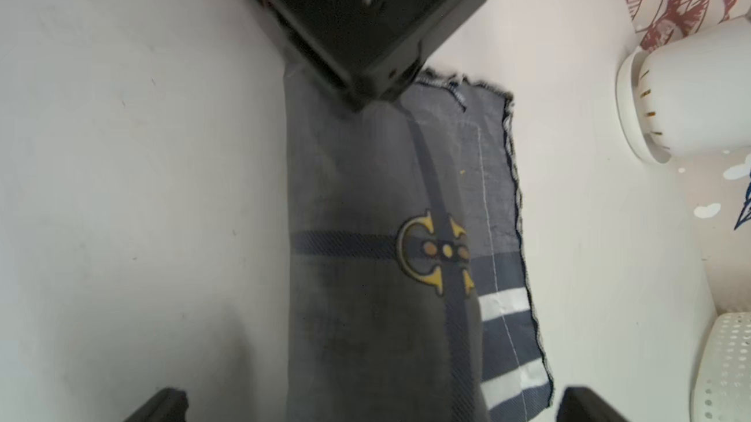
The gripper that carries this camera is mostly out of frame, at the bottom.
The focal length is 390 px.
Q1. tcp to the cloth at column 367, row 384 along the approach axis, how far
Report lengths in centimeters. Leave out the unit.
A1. 2.0

